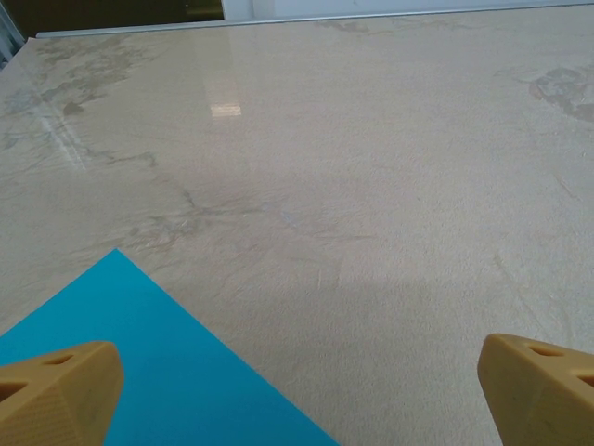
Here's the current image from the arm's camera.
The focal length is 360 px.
Point column 146, row 16 lies at roughly 398 millimetres from the camera.
Point column 314, row 267 lies at roughly 188 millimetres from the camera.
Point column 46, row 55 lies at roughly 353 millimetres from the camera.
Point column 350, row 66 lies at roughly 312 millimetres from the camera.
Point column 301, row 411 lies at roughly 146 millimetres from the camera.
Point column 68, row 200 lies at roughly 228 millimetres from the camera.
Point column 339, row 219 lies at roughly 207 millimetres from the camera.
